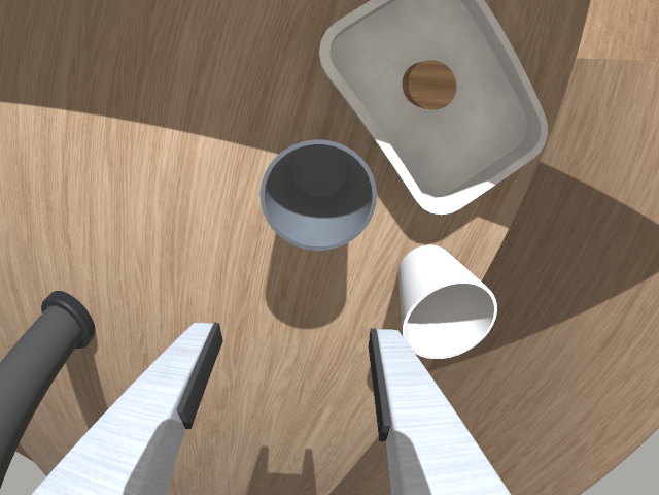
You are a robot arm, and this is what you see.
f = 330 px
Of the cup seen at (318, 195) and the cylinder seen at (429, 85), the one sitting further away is the cup.
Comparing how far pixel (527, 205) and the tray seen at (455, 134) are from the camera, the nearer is the tray seen at (455, 134).
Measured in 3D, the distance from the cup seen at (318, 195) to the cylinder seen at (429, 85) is 13.5 centimetres.
